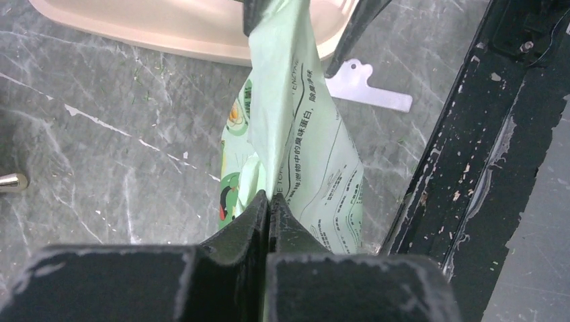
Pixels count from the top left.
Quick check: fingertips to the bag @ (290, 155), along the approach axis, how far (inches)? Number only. 0.9
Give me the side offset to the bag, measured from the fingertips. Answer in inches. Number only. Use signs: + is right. +0.4
